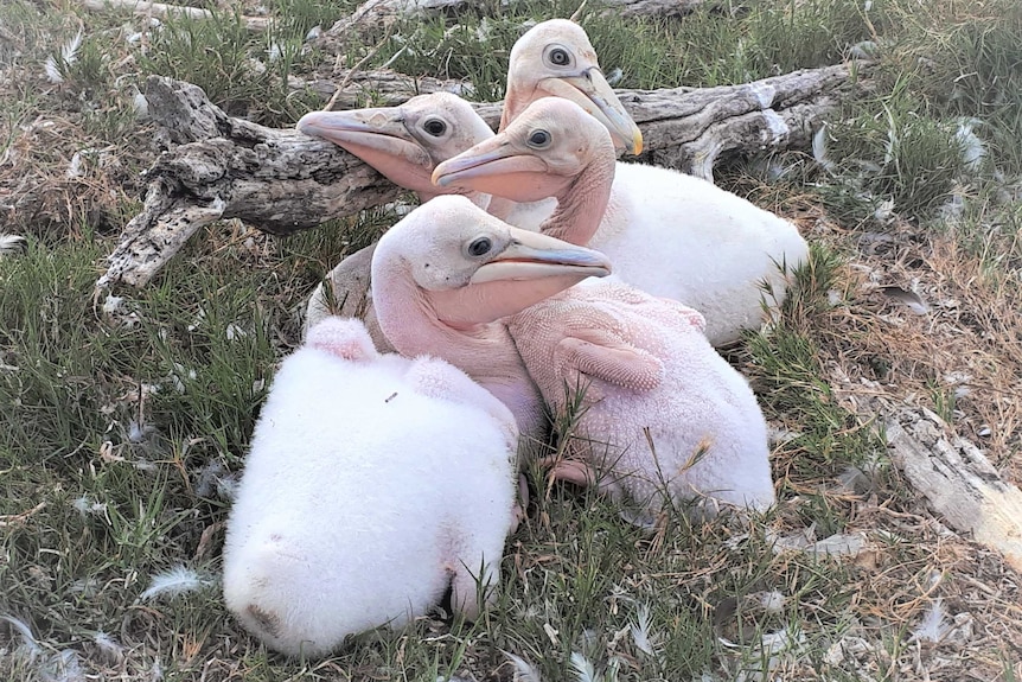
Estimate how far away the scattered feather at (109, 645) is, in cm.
283.4
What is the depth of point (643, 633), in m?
2.859
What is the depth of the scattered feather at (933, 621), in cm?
295.3
